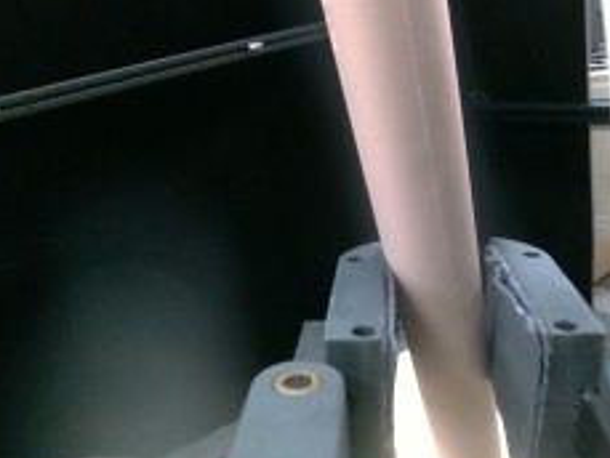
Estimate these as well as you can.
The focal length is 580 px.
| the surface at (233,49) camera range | 4.4 feet |
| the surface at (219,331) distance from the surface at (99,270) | 1.1 feet |
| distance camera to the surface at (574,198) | 4.5 feet |
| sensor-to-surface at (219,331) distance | 4.8 feet |
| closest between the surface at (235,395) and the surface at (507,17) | The surface at (507,17) |
